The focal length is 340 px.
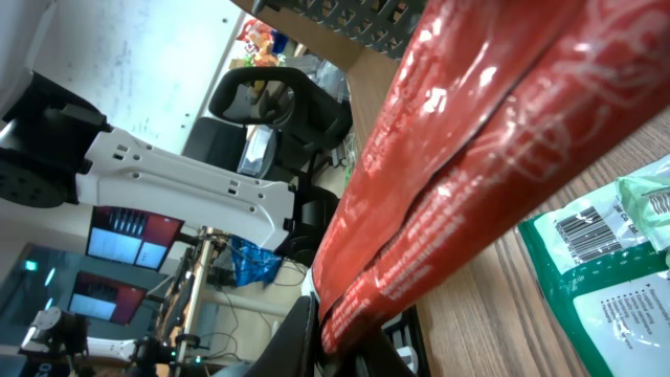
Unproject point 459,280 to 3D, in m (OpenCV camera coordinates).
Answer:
(0.134, 0.097, 0.356)

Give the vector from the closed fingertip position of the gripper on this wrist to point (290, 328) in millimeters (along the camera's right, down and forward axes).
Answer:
(-9, -5, -22)

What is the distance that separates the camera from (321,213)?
0.386 meters

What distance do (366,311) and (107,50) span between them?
9.861 ft

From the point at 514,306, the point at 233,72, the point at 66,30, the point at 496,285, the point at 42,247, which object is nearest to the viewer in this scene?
the point at 514,306

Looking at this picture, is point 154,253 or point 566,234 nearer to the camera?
point 566,234

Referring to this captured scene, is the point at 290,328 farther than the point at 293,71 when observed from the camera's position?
No

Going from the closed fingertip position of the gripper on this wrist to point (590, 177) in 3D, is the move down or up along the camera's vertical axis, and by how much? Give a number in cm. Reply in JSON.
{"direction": "up", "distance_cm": 4.4}

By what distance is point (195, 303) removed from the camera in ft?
4.437

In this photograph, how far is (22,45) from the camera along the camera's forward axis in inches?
8.40

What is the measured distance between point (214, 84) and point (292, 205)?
253.4 cm

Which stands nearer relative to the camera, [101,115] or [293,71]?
[101,115]

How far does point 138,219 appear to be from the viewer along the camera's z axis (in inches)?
56.96

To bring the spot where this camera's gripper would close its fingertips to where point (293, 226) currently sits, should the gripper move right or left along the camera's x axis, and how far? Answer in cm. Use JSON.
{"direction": "left", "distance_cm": 4.0}

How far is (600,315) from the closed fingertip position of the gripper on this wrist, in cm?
23.8

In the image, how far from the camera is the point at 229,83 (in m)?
1.403

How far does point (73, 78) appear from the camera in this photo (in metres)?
2.511

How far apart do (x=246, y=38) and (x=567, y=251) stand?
2.292 m

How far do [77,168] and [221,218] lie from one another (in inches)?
5.07

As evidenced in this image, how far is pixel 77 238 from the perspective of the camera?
3161mm

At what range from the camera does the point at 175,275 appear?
1888mm

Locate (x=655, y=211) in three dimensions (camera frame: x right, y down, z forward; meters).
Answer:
(0.197, 0.014, 0.205)

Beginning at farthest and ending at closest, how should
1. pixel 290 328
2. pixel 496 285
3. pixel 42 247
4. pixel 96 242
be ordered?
pixel 42 247, pixel 96 242, pixel 496 285, pixel 290 328

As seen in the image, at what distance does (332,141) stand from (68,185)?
148.3cm

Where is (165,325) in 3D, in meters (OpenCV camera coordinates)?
(-0.800, 0.662, 1.627)

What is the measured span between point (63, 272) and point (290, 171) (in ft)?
7.943

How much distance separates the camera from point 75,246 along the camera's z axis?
10.527 ft
